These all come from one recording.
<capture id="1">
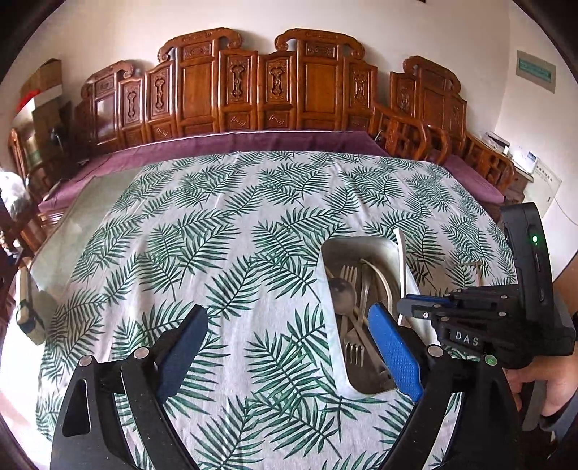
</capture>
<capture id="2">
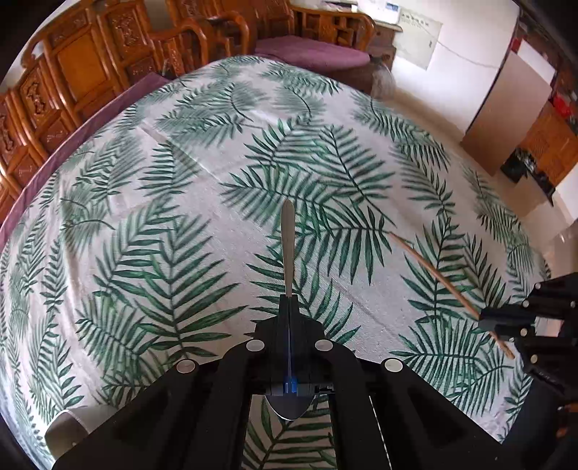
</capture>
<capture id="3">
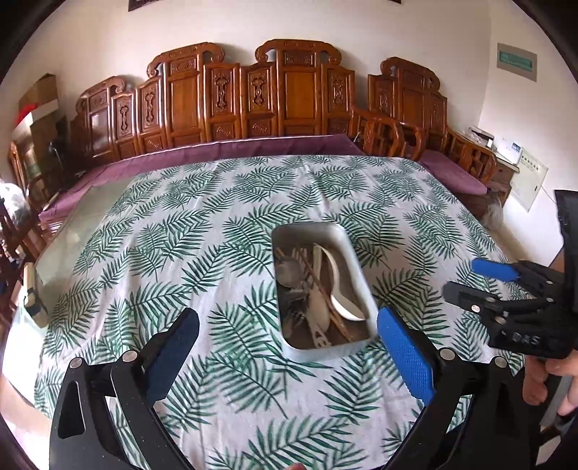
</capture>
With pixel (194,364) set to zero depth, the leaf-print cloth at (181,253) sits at 6in.
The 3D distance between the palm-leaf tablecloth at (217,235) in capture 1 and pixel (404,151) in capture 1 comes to 36in.
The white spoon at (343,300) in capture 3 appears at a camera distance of 12in.
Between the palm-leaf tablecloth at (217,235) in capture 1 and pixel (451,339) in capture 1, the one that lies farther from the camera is the palm-leaf tablecloth at (217,235) in capture 1.
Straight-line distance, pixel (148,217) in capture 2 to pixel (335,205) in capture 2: 7in.
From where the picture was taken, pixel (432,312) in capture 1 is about 6in away.
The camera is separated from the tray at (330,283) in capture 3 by 13in.
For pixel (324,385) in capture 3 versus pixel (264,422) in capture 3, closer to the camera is pixel (264,422) in capture 3.
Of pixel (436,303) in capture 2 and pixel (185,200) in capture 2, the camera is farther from pixel (185,200) in capture 2.
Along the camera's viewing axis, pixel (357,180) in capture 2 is 8in out.
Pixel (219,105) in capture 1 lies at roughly 40in from the camera.
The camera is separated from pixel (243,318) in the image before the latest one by 6in.
